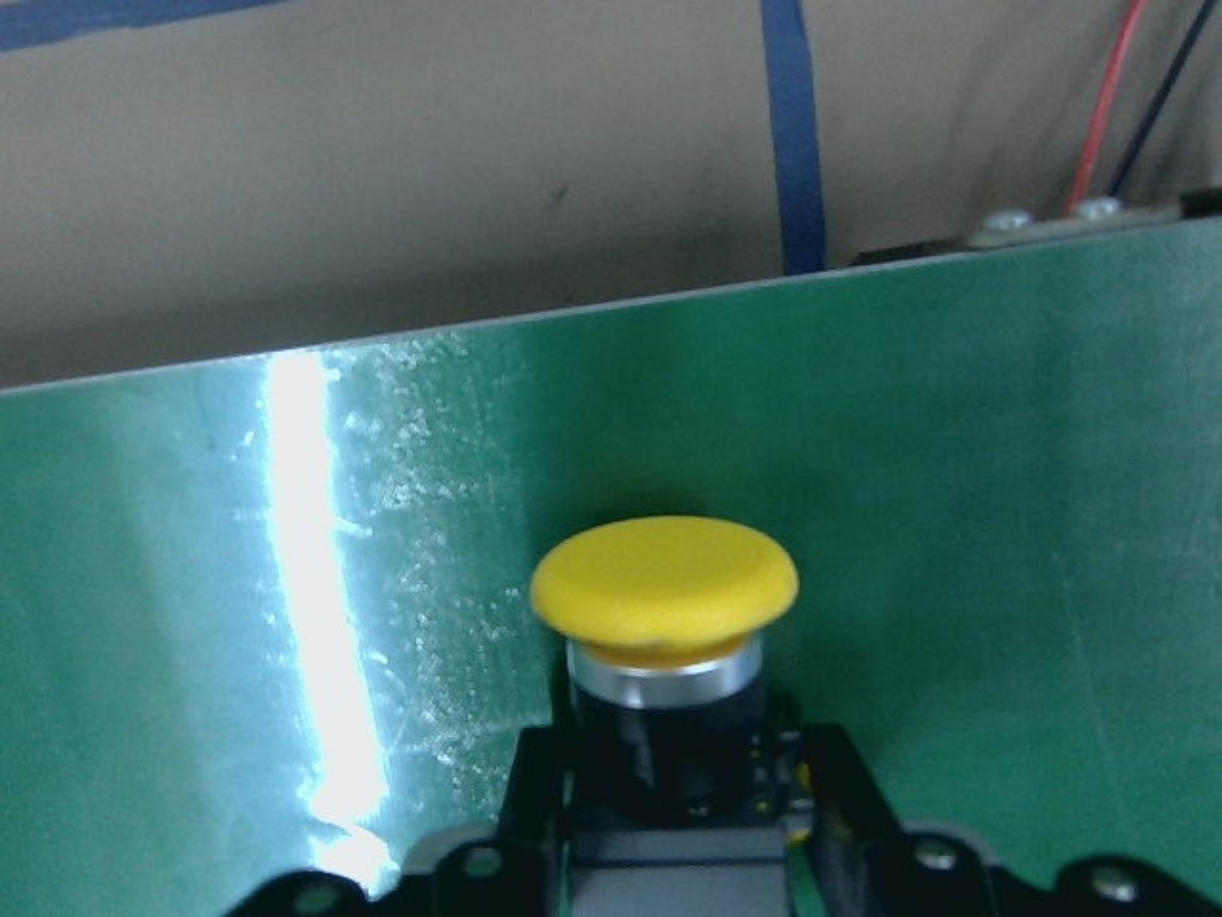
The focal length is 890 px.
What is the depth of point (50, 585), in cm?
16.0
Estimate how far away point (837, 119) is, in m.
0.205
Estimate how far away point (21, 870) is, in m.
0.170
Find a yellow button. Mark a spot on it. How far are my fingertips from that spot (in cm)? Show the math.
Where the fingertips would meet: at (680, 778), depth ≈ 16.0 cm
Yellow button: at (659, 591), depth ≈ 13.2 cm
Ahead = object depth − fingertip depth = 13.2 − 16.0 = -2.8 cm
Right of the fingertips ≈ -0.5 cm
Down from the fingertips ≈ -3.8 cm
Distance = √(ahead² + right² + down²) = √((-2.8)² + (-0.5)² + (-3.8)²) = 4.7 cm
